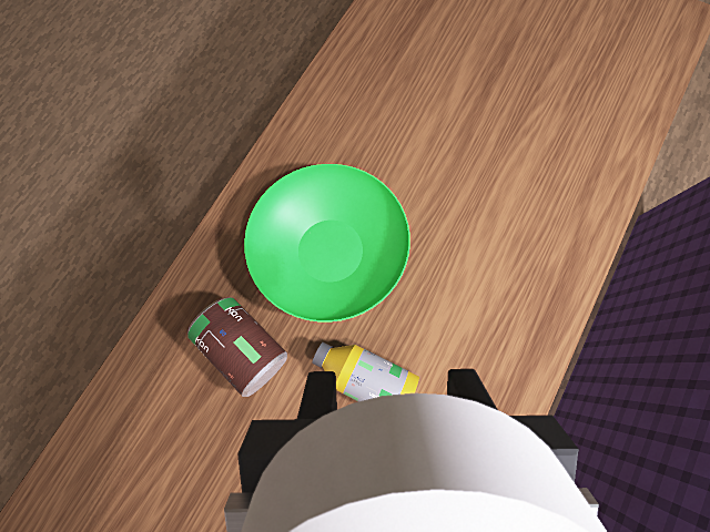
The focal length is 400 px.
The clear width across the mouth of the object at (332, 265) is 21.4 centimeters.
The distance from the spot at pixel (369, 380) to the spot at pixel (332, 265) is 17.5 centimeters.
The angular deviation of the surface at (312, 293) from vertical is 60 deg.
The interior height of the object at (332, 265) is 5.3 centimeters.
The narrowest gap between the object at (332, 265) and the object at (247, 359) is 3.3 centimeters.
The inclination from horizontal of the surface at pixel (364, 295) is 38 deg.
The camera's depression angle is 76 deg.
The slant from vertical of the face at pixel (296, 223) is 61 deg.
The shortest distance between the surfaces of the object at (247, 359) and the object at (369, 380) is 3.3 centimeters.
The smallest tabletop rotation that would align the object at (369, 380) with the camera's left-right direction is 26 deg.
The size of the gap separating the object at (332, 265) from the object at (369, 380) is 2.8 centimeters.
